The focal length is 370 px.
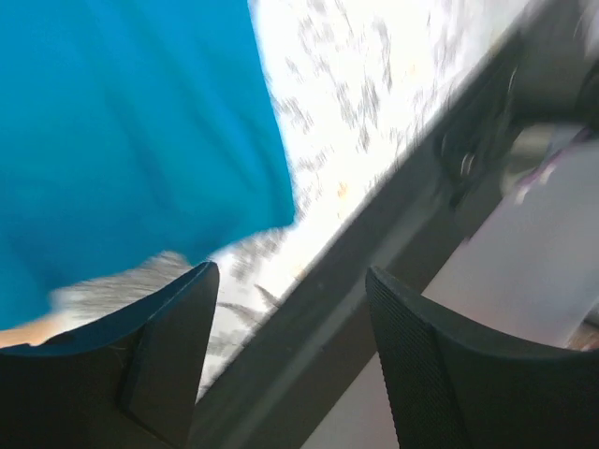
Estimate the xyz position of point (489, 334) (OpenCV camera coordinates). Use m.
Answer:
(0.043, 0.023, 0.079)

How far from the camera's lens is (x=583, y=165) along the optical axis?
0.409m

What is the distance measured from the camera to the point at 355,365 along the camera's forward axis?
1.027ft

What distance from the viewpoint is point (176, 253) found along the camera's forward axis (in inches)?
8.03

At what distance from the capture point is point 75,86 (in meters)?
0.157

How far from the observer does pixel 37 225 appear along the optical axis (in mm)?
166

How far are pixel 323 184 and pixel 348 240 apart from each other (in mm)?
50

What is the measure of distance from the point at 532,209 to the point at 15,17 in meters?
0.436

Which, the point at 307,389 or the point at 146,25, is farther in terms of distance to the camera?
the point at 307,389

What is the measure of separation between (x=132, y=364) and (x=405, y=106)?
0.239m

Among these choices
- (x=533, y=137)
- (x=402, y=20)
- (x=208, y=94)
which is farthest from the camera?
(x=533, y=137)

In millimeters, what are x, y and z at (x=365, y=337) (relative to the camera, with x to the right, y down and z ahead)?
(62, 92, 308)

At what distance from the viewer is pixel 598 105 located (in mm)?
242

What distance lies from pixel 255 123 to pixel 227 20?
0.052 metres

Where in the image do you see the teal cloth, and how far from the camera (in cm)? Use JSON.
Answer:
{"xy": [123, 123], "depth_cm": 17.0}

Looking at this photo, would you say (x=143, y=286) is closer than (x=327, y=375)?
Yes

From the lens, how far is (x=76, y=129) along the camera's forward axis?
0.532ft

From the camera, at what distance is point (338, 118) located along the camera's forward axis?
0.755 ft
